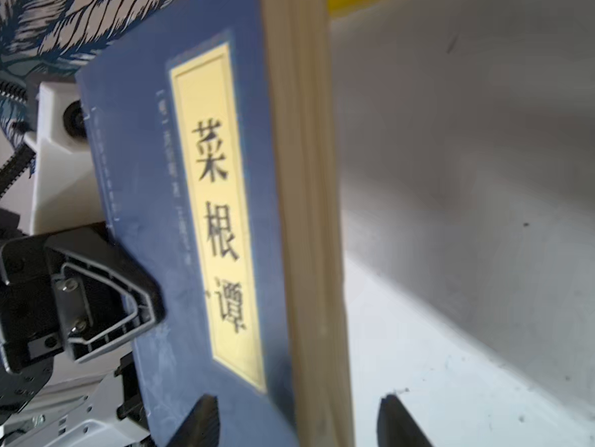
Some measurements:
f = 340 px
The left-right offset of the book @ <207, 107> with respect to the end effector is 2.3cm left.
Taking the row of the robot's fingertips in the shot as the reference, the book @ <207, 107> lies above it.
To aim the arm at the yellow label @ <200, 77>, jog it 2.5cm left and 7.8cm up.
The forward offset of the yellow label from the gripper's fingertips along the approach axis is 3.6cm.
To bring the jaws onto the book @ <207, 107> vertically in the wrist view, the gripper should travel 7.1cm up.
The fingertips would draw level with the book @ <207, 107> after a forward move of 3.3cm.
